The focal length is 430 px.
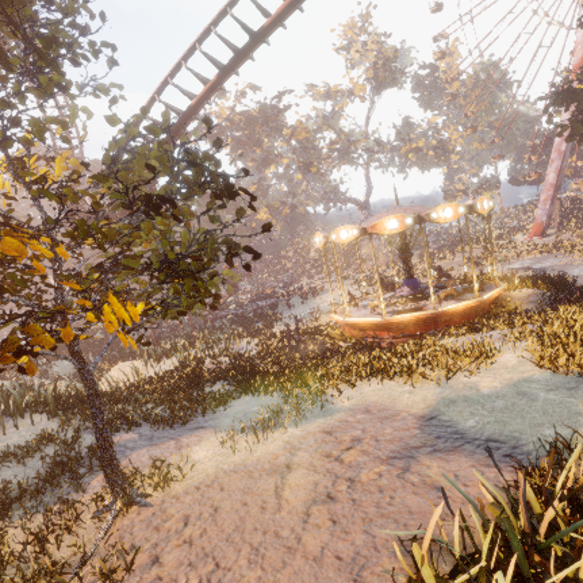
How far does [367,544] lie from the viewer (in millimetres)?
4922

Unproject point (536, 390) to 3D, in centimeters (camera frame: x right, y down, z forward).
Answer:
(469, 190, 782)

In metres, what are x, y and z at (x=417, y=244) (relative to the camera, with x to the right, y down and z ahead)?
(19.11, -6.93, 64.40)

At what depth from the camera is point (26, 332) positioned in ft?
15.0

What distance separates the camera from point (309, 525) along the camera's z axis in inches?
218

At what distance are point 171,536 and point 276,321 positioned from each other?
23.6 metres

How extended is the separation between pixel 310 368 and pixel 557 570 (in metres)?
8.77

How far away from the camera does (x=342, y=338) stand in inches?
746

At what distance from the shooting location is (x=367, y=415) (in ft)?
27.7

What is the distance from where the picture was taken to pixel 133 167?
7.28 m

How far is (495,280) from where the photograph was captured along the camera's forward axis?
58.2ft

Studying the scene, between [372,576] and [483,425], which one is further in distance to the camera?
[483,425]

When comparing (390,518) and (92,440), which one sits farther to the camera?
(92,440)

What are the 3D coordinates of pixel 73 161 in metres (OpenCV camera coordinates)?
(-3.78, -2.24, 8.12)

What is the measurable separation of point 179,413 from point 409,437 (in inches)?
238

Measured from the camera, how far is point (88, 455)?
9.26 m

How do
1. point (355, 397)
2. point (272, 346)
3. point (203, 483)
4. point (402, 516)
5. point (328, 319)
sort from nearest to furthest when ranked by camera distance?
point (402, 516), point (203, 483), point (355, 397), point (272, 346), point (328, 319)

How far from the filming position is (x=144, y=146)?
7.68 m

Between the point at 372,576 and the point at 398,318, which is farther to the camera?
the point at 398,318

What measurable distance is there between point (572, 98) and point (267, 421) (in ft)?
106

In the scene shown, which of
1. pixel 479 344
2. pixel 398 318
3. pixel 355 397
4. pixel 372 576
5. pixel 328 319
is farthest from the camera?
pixel 328 319

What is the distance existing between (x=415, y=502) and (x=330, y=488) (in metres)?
1.33

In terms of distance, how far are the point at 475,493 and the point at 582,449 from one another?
172 centimetres
